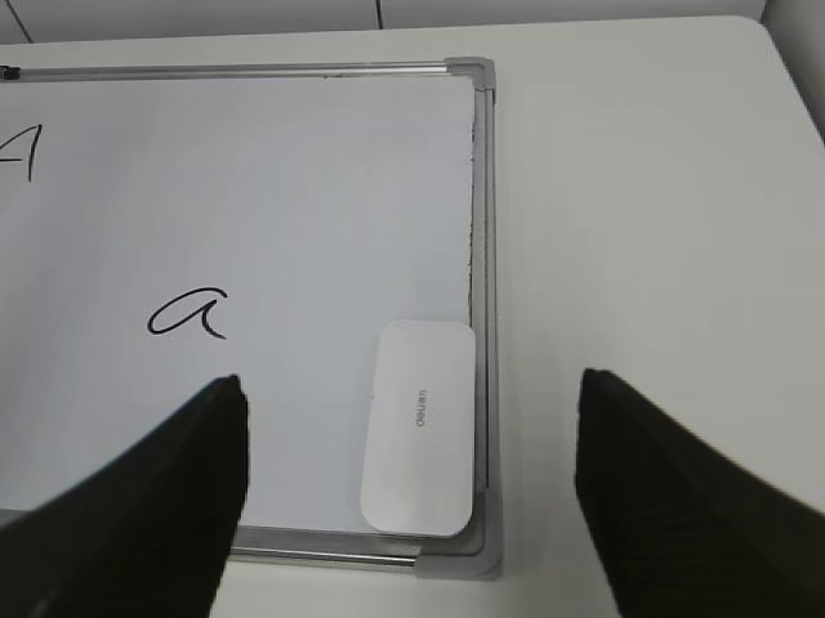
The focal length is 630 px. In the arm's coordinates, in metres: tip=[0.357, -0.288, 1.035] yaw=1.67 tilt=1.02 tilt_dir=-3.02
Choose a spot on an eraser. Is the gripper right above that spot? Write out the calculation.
Eraser: pixel (419, 426)
Going straight down, the gripper lands at: (427, 604)
Gap right in the image ≈ -0.001 m
Gap up in the image ≈ 0.082 m
Image right, in the arm's axes = (cos(yaw), sin(yaw)) = (cos(1.67), sin(1.67)) = (-0.099, 0.995)
Image up, in the arm's axes = (-sin(yaw), cos(yaw)) = (-0.995, -0.099)
Move = gap right · image right + gap up · image up = -0.001 · (-0.099, 0.995) + 0.082 · (-0.995, -0.099) = (-0.081, -0.009) m
Target = tip + move = (0.357, -0.288) + (-0.081, -0.009) = (0.276, -0.297) m
Length of the move = √((-0.081)² + (-0.009)²) = 0.081 m
Lined up (within 0.02 m)? 0.081 ≥ 0.02, so no
